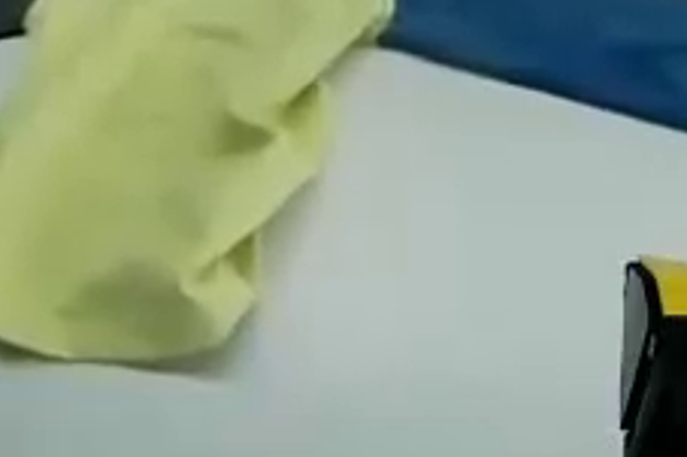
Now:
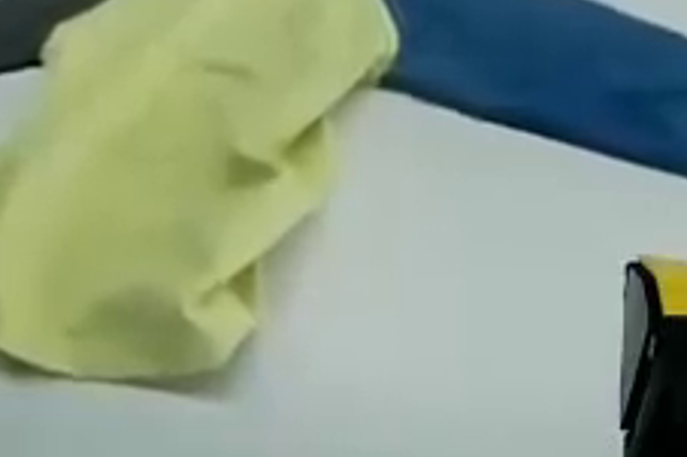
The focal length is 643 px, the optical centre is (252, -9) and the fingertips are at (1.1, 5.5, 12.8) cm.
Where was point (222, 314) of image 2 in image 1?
[221, 289]
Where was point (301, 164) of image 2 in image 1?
[297, 128]
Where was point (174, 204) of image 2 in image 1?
[165, 172]
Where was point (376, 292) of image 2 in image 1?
[380, 260]
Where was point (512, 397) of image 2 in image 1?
[520, 370]
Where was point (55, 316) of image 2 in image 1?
[46, 294]
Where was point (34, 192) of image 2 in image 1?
[19, 164]
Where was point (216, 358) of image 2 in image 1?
[215, 336]
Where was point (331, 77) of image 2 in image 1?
[326, 37]
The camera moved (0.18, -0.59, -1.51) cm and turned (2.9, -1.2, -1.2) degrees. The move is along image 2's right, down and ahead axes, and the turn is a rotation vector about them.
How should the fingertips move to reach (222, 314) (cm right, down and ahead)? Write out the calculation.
Same point in image 1: (221, 289)
Lens distortion: too large to triangulate
Depth by eye ~ 26.4 cm
Right of the camera ~ -1.4 cm
Down from the camera ~ 14.6 cm
From the fingertips = (right, down, depth) - fingertips = (-1.4, 14.6, 26.4) - (1.1, 5.5, 12.8) = (-2.5, 9.1, 13.6) cm
Between the fingers? no
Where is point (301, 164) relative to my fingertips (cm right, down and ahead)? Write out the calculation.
Same point in image 1: (297, 128)
Lens distortion: small
Without the rotation = (297, 128) rotated by (-2.9, 1.2, 1.2) degrees = (308, 164)
Parallax in x = 308 - 301 = 7 px, too small to triangulate
Depth by eye ~ 33.8 cm
Right of the camera ~ 2.6 cm
Down from the camera ~ 9.4 cm
From the fingertips = (right, down, depth) - fingertips = (2.6, 9.4, 33.8) - (1.1, 5.5, 12.8) = (1.5, 3.9, 21.0) cm
Between the fingers? no
